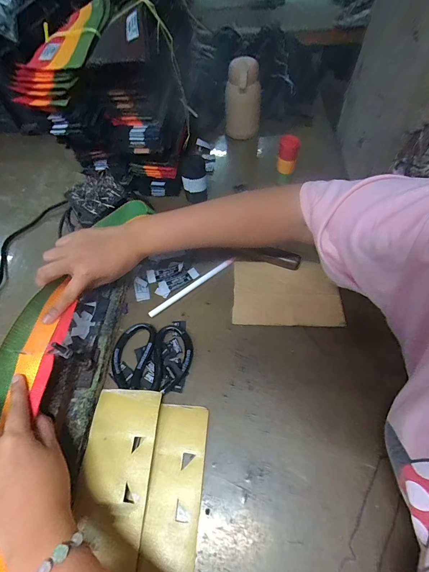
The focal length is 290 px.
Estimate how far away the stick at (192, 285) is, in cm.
44.6
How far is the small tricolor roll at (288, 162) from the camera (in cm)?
55.1
